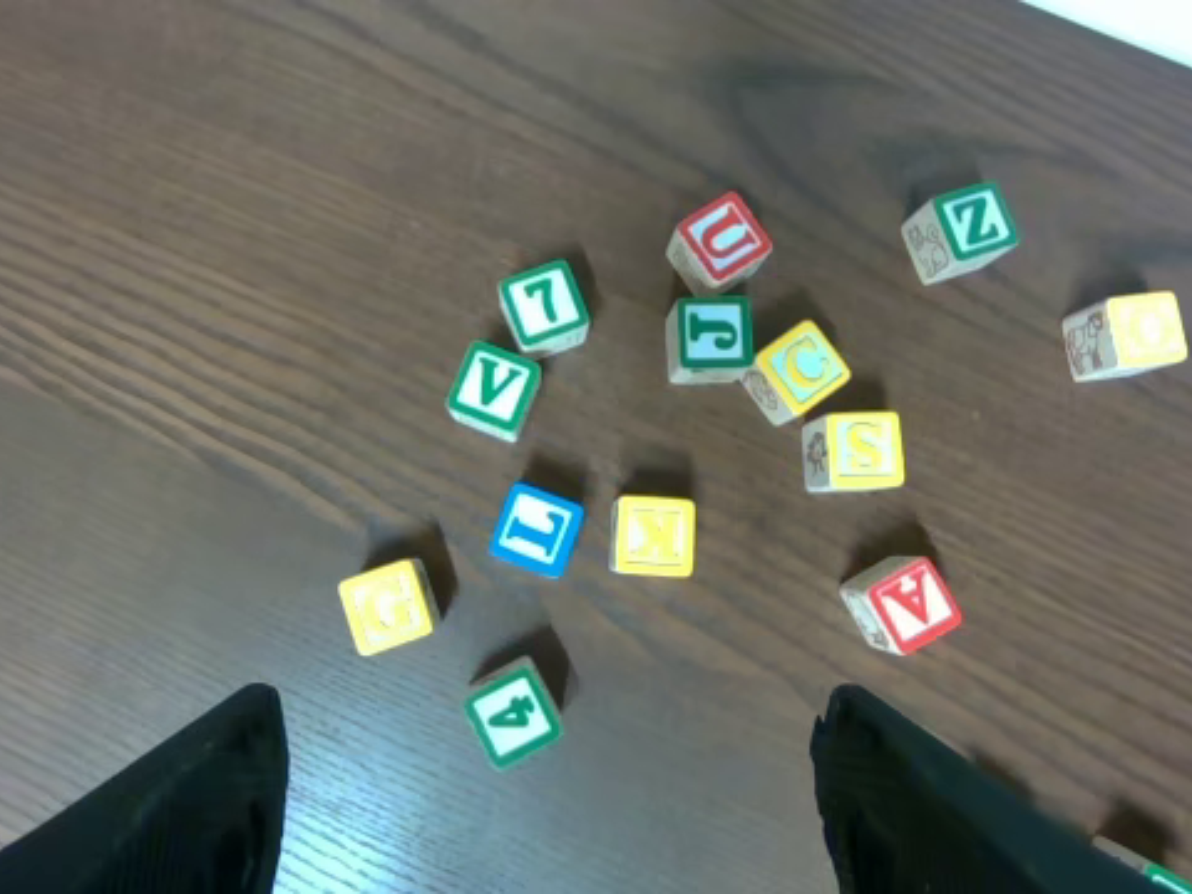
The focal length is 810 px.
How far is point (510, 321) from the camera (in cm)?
33.0
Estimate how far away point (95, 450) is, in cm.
34.7
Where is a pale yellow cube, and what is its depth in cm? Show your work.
Position in the image: (850, 438)
Opposite edges: (806, 454), (903, 448)
Apparent span = sqrt((903 - 806)^2 + (454 - 448)^2) = 97 px
Real span: about 3.7 cm
Distance = focal length * real span / apparent span = 810 * 3.7 / 97 = 30.9 cm
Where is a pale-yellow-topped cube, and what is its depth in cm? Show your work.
Position in the image: (386, 597)
Opposite edges: (349, 619), (429, 592)
Apparent span = sqrt((429 - 349)^2 + (619 - 592)^2) = 84 px
Real span: about 3.3 cm
Distance = focal length * real span / apparent span = 810 * 3.3 / 84 = 31.8 cm
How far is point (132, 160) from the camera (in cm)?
36.4
